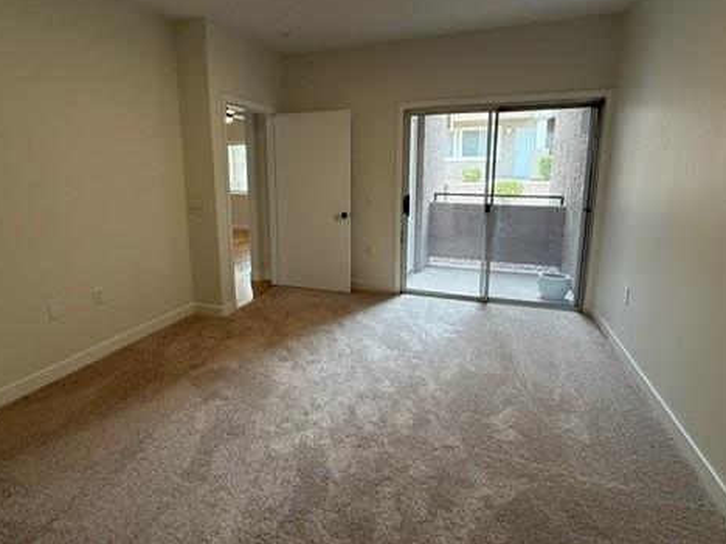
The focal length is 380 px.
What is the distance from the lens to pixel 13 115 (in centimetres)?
192

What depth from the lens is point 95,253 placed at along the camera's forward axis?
252 cm

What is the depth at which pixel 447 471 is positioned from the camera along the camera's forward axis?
1793mm

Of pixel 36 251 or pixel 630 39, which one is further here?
pixel 630 39

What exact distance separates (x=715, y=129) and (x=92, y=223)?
349cm

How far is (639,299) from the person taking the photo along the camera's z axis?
2585 mm

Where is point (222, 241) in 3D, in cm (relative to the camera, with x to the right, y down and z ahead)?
(-125, -29, 328)

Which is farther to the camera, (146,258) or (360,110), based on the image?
(360,110)

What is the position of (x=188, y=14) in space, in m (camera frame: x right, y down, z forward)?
(-1.38, -2.03, 2.73)

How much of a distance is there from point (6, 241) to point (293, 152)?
2.58 meters

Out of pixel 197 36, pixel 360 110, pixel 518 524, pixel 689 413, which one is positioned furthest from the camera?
pixel 360 110

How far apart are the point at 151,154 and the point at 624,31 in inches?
153

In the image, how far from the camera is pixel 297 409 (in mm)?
2177

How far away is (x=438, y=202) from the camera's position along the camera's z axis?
5.10 meters

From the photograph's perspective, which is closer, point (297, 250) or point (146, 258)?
point (146, 258)

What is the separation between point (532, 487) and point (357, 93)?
3.52 m

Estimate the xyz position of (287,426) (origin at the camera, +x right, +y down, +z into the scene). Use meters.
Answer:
(-0.40, 0.78, 2.03)

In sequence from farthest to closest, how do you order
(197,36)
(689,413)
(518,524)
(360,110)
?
(360,110)
(197,36)
(689,413)
(518,524)

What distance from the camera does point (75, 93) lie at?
2.23 meters

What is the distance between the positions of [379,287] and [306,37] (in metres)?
2.62

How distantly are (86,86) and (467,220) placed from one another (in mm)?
4201

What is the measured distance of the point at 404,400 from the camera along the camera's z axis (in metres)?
2.30

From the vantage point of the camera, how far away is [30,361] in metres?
2.23
